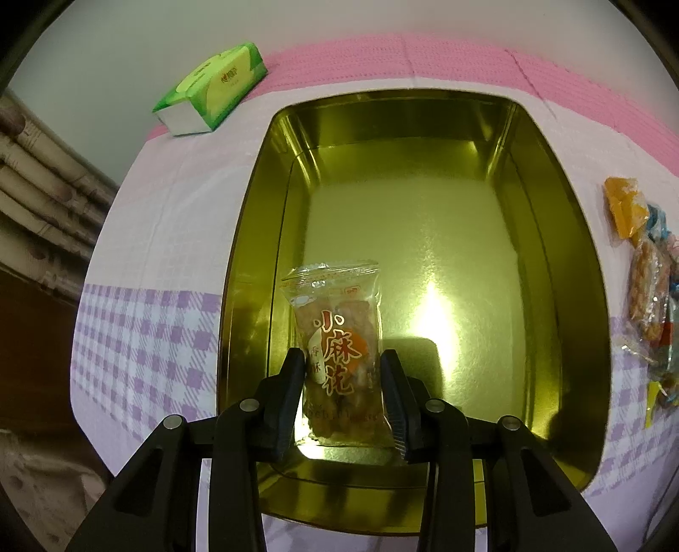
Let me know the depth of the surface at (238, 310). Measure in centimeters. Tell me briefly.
The camera is separated from the surface at (238, 310) by 11.8 centimeters.
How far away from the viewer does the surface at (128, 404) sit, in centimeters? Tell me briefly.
In this image, the depth of the surface at (128, 404) is roughly 15.9 centimeters.
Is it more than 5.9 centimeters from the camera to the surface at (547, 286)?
Yep.
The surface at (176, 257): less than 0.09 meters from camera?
Nope.
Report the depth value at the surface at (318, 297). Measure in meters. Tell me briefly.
The depth of the surface at (318, 297) is 0.123 meters.
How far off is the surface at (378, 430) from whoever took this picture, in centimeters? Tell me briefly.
Along the camera's viewing axis, the surface at (378, 430) is 10.5 centimeters out.
